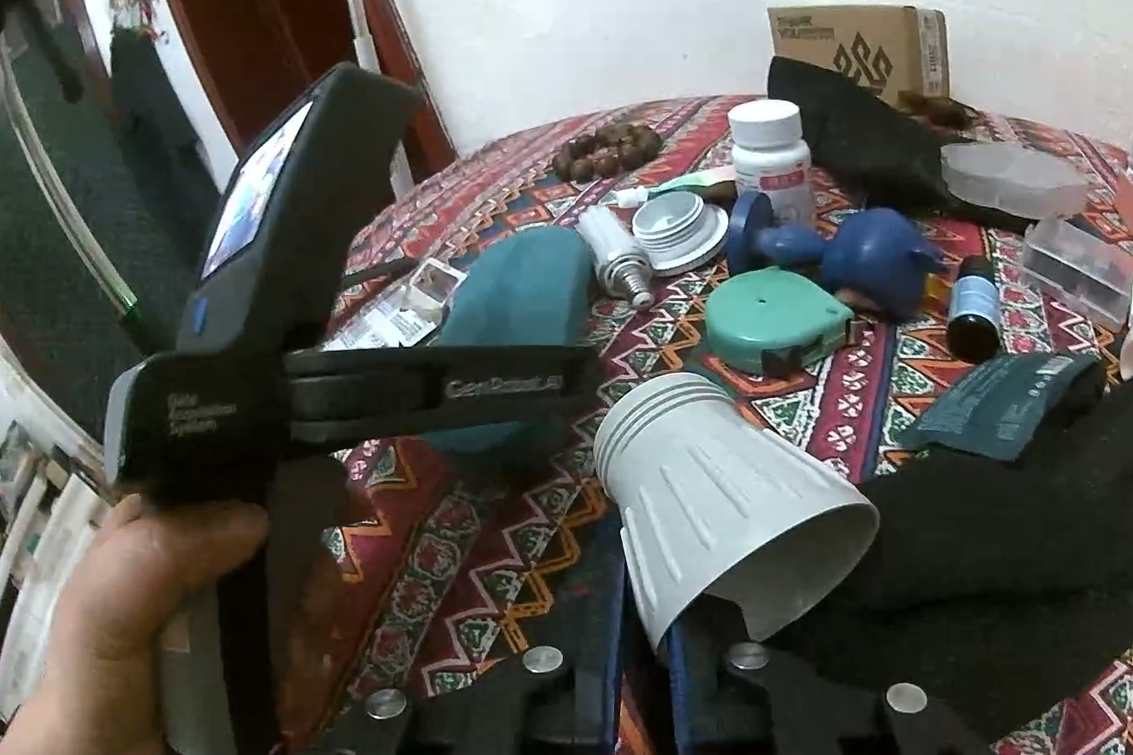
[INFO] the glove at (1031, 532) camera distance: 11 centimetres
[INFO] the cup at (723, 499) long side: 6 centimetres
[INFO] viewer distance to the cup at (723, 499): 9 centimetres
